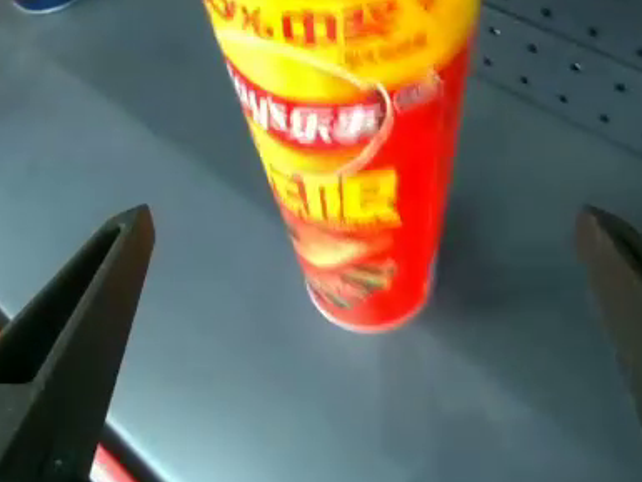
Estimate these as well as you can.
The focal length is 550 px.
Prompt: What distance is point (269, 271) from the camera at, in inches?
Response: 11.5

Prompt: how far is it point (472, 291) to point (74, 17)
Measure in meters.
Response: 0.339

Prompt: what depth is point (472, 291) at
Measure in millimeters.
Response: 274

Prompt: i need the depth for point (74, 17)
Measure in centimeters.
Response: 39.7

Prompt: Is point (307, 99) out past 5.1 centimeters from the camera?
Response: Yes

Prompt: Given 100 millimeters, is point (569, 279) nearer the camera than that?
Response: No

